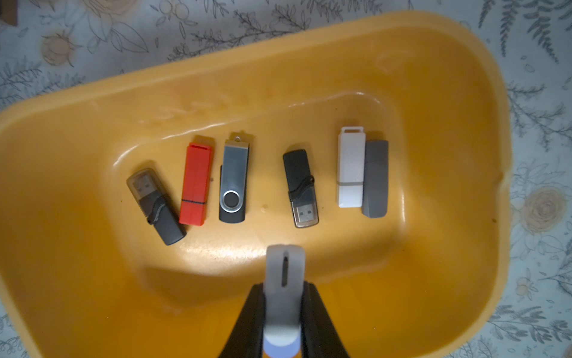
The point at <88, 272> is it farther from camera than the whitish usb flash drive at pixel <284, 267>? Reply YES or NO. YES.
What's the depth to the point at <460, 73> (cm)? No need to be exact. Depth: 10 cm.
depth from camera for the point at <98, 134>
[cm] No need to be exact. Maybe 12 cm.
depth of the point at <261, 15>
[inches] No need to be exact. Somewhere near 5 in.
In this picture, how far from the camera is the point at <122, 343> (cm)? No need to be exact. Estimated at 13 cm.
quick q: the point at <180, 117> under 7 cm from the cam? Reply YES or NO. NO.
